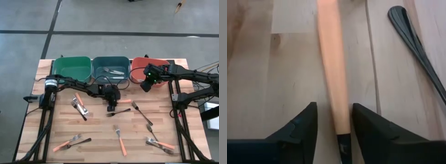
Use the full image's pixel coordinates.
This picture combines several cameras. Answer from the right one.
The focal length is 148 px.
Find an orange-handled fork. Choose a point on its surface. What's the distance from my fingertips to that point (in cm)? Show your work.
Where the fingertips would meet: pixel (336, 108), depth ≈ 11.0 cm
Orange-handled fork: pixel (332, 68), depth ≈ 10.3 cm
Forward = object depth − fingertip depth = 10.3 − 11.0 = -0.7 cm
Right of the fingertips ≈ -0.3 cm
Down from the fingertips ≈ -2.9 cm
Straight-line distance = √(forward² + right² + down²) = √((-0.7)² + (-0.3)² + (-2.9)²) = 3.0 cm
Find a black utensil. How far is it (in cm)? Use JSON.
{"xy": [421, 54], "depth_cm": 11.9}
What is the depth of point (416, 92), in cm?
11.2
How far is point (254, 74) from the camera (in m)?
0.12
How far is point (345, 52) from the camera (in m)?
0.12
